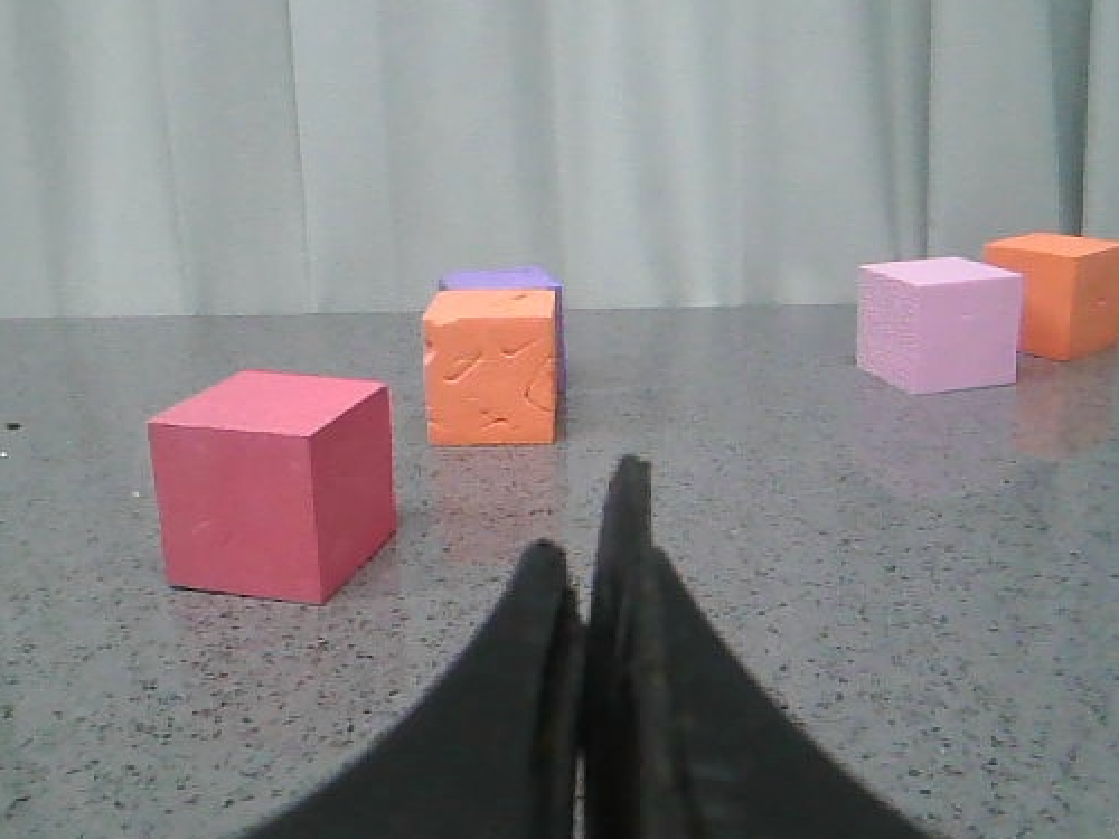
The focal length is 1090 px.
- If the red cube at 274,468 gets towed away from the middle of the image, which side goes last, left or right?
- right
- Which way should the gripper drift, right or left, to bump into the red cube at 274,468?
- left
